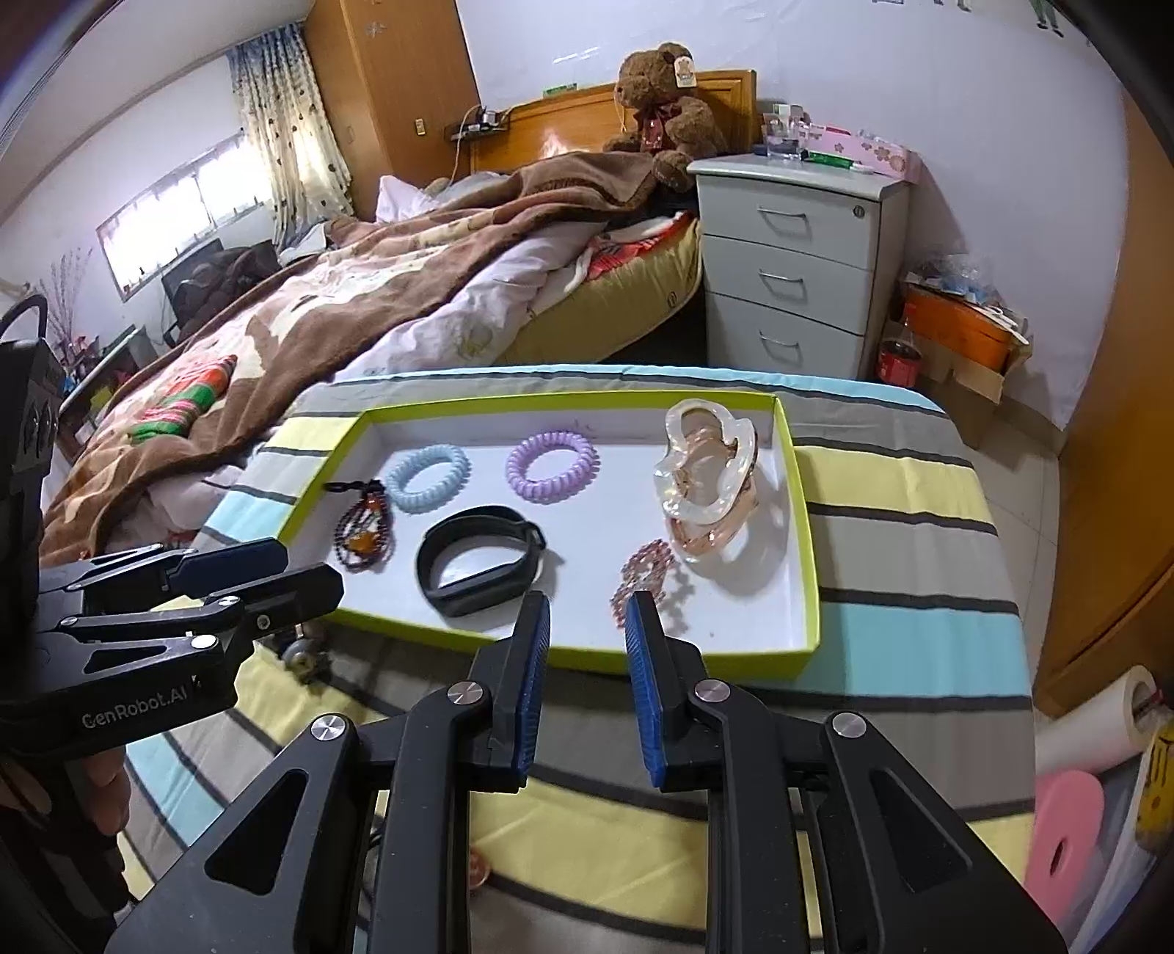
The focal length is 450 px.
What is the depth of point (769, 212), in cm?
69.3
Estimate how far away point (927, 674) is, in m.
0.142
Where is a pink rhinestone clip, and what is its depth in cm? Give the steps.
Location: (650, 569)
Opposite edges: (620, 576), (662, 592)
Span in pixels = √((662 - 620)² + (592 - 576)²) = 45 px
Real span ≈ 2.1 cm
Distance = focal length × real span / span in pixels = 450 × 2.1 / 45 = 21.0 cm
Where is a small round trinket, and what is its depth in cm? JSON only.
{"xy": [303, 652], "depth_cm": 18.4}
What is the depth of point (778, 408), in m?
0.225
